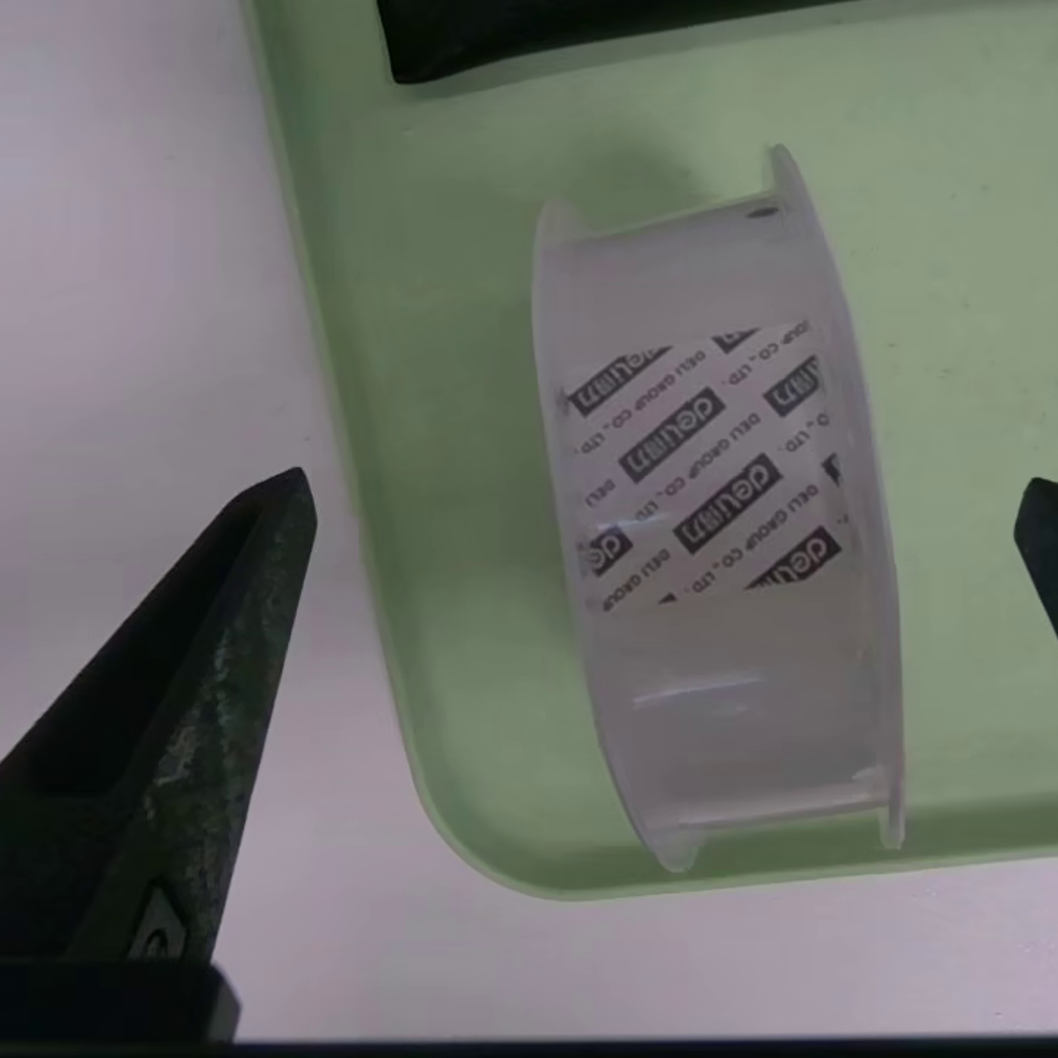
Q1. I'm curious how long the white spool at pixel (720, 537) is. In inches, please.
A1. 3.3

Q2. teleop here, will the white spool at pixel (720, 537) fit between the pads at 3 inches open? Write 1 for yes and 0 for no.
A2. 1

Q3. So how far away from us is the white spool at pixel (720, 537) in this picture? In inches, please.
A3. 4.2

